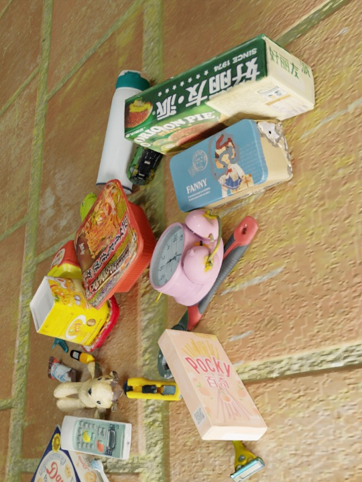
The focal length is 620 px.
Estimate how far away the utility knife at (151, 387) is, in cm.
91.4
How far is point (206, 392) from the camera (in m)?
0.759
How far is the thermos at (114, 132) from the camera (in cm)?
112.1
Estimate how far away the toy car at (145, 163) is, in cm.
105.6
